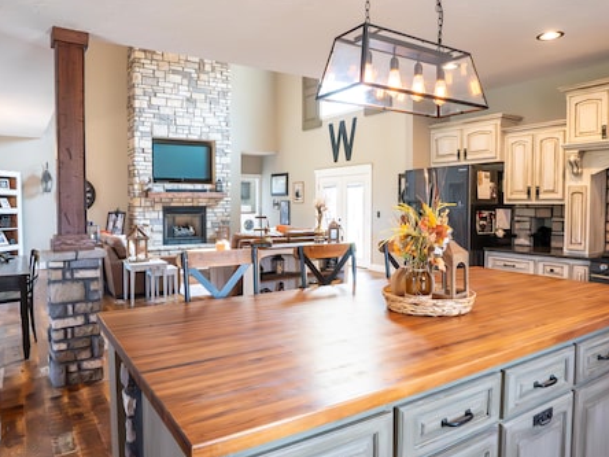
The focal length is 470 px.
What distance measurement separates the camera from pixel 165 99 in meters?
9.63

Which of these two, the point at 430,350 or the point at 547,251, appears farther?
the point at 547,251

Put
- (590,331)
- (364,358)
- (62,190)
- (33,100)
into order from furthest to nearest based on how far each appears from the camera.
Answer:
(33,100), (62,190), (590,331), (364,358)

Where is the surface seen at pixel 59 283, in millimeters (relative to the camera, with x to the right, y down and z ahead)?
(-1789, 406, 3664)

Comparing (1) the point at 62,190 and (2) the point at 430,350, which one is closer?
(2) the point at 430,350

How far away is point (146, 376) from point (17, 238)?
8903mm

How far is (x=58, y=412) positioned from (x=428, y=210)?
2794 millimetres

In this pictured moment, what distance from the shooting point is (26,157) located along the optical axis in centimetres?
929

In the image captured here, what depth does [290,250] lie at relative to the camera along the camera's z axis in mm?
3275

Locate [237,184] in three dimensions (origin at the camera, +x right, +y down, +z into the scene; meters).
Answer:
(-1.44, -0.97, 10.64)

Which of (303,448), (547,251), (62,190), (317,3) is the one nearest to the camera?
(303,448)

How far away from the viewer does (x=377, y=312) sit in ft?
6.72

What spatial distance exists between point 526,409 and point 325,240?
5034mm

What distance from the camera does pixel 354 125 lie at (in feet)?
27.4

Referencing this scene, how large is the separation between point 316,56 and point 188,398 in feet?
11.9

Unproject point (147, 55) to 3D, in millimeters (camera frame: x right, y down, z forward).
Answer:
(-2977, -3312, 9405)

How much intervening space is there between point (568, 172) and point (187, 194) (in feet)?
23.6

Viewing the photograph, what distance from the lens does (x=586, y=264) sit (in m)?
3.88

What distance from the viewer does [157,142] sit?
9628mm

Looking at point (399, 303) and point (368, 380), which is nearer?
point (368, 380)

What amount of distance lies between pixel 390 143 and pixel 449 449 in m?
6.49

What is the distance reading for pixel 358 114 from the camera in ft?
27.0

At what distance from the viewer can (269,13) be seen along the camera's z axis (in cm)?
324
